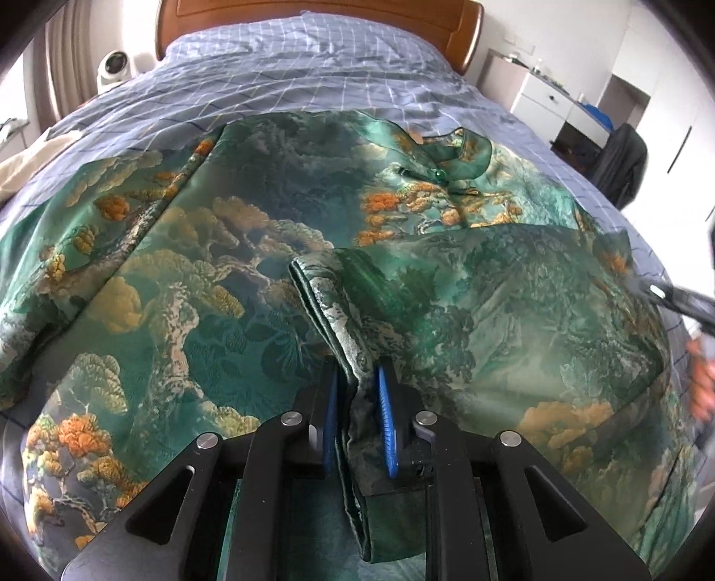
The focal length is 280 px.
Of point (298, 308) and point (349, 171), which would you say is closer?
point (298, 308)

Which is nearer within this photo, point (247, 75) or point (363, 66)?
point (247, 75)

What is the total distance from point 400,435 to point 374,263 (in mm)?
83

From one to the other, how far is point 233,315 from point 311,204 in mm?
88

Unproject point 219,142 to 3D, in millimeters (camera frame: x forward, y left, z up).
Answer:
(164, 102, 116)

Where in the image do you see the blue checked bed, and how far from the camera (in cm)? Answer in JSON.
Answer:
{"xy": [312, 75], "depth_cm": 47.8}

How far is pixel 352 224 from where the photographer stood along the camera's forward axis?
0.163m

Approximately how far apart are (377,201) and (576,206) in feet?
0.876

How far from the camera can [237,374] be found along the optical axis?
0.098m

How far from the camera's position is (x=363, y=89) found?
45.3cm

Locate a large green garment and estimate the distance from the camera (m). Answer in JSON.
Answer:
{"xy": [233, 277], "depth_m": 0.119}

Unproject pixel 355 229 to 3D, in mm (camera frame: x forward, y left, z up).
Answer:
(161, 0, 40)

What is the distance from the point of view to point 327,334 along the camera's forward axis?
108mm

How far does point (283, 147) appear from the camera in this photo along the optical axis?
0.601 ft

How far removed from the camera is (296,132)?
0.199 meters

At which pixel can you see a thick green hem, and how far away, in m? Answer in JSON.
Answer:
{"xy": [330, 313], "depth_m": 0.108}

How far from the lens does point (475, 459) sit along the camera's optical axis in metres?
0.061

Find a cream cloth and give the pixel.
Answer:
(27, 161)

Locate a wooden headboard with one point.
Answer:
(298,5)

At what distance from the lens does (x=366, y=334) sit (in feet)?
0.380

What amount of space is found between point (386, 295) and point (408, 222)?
73 millimetres

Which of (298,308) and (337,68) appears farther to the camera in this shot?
(337,68)

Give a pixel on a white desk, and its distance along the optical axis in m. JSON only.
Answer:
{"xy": [549, 107], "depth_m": 1.009}
